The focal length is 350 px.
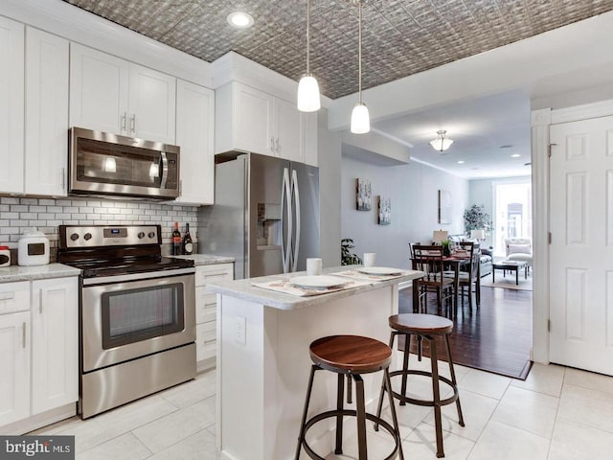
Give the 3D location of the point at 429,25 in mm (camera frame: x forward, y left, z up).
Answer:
(2514, -884, 1468)

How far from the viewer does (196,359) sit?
2799 millimetres

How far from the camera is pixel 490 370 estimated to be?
295 cm

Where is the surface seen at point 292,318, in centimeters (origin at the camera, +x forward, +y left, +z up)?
(171, 7, -43)

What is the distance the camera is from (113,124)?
2.61 m

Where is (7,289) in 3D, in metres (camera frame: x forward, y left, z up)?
(1.92, 1.64, -0.33)

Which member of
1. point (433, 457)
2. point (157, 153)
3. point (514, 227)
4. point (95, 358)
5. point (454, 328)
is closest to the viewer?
point (433, 457)

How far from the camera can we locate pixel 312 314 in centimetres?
184

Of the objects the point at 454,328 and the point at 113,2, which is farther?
the point at 454,328

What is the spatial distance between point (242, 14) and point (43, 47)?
1.31m

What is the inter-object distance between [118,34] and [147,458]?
277 cm

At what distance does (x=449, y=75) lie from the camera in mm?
3062

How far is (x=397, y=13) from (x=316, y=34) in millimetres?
607

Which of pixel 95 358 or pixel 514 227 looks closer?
pixel 95 358

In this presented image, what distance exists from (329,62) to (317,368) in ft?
8.57

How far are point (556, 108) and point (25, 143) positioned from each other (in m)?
4.07

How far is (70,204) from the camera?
269 cm

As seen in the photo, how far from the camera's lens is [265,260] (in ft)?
10.2

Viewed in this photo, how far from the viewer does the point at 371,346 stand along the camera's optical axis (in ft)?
5.32

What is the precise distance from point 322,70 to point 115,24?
1.69m

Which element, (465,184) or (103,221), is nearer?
(103,221)

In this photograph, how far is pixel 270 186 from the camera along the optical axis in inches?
125

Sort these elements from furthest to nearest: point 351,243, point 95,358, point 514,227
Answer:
point 514,227, point 351,243, point 95,358
